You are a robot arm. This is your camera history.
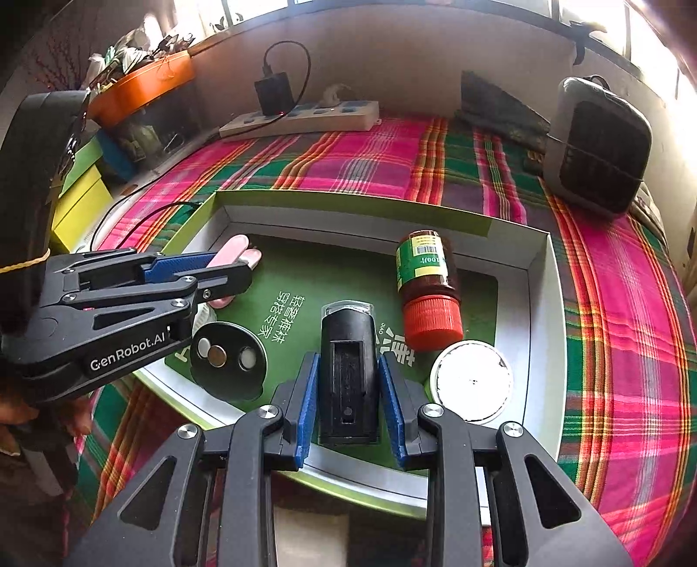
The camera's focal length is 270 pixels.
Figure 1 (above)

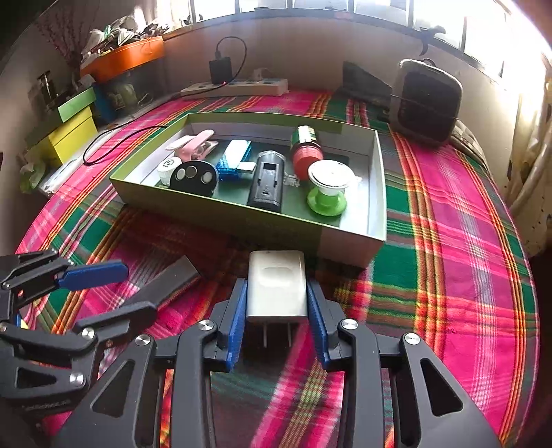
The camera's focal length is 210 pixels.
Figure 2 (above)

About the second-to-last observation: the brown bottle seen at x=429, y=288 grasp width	26 millimetres
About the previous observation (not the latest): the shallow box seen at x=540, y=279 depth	124 millimetres
